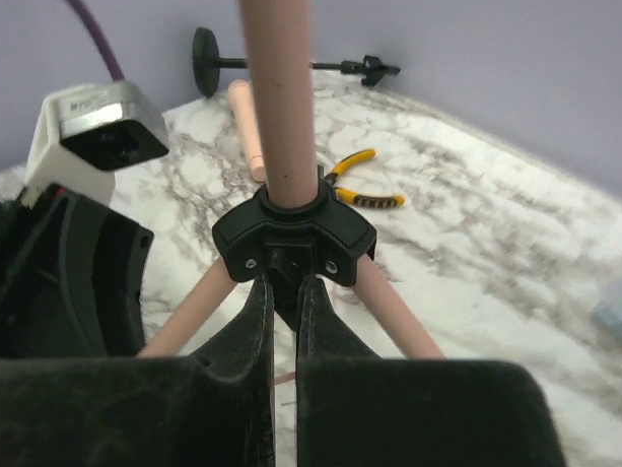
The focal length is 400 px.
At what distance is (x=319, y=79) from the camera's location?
745mm

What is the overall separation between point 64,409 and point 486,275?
0.42m

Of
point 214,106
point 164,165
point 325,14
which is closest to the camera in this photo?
point 164,165

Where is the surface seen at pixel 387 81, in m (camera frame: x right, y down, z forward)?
(0.134, -0.268, 0.702)

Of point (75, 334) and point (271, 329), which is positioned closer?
point (271, 329)

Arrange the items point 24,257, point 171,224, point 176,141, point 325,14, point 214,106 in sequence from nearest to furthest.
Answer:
point 24,257 < point 171,224 < point 176,141 < point 214,106 < point 325,14

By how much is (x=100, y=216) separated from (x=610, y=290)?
0.43m

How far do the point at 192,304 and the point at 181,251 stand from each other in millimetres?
306

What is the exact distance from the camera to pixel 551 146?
1.726 ft

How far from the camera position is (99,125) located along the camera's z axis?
0.612 ft

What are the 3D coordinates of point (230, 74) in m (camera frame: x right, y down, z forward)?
(-0.150, -0.296, 0.740)

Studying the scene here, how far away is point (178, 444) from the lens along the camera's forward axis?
0.03 metres

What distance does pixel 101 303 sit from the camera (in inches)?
8.19

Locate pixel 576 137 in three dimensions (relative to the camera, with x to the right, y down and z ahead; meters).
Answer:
(0.336, -0.121, 0.496)

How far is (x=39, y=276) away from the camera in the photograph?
178 millimetres

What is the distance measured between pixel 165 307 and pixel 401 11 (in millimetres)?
557

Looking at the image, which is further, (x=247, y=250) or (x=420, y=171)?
(x=420, y=171)

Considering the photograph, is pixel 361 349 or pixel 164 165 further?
pixel 164 165

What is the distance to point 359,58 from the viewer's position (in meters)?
0.74

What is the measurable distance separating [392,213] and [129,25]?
514 millimetres

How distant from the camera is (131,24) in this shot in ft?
2.06

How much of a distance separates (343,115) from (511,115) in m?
0.25

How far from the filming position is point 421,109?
0.65m
